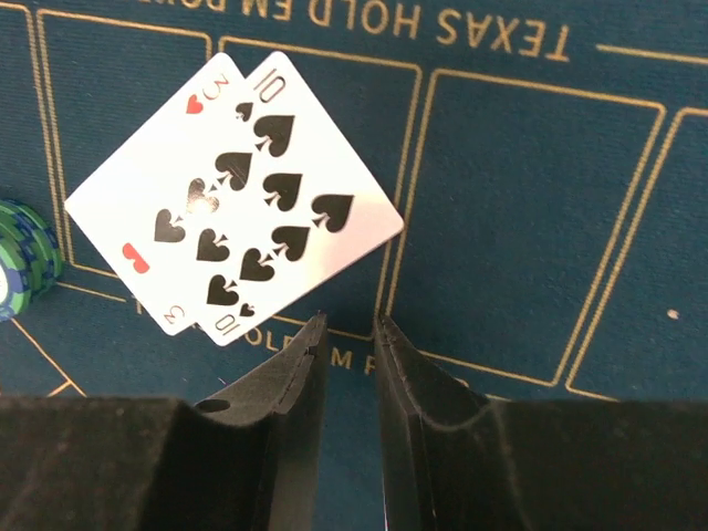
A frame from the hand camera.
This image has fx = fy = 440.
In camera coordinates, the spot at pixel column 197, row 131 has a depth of 14 cm.
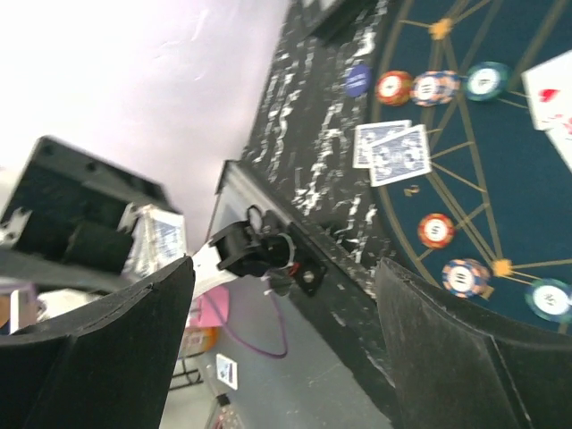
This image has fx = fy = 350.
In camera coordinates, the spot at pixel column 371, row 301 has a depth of 52 cm.
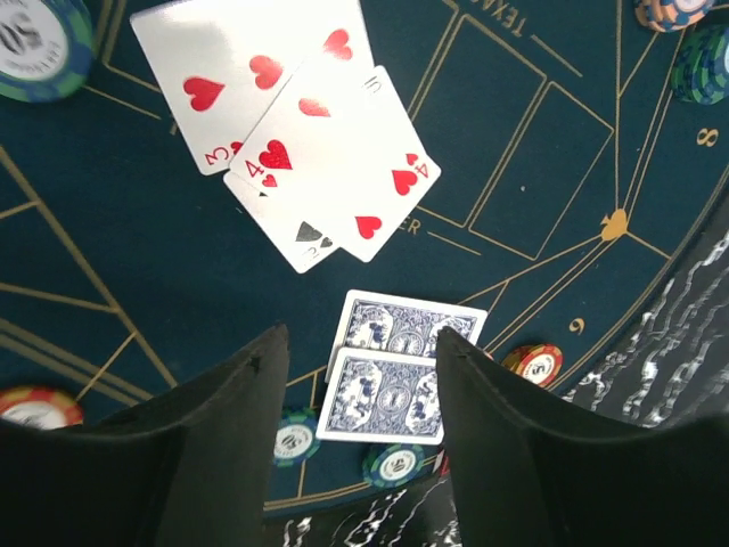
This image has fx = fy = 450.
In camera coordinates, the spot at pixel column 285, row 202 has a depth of 21 cm.
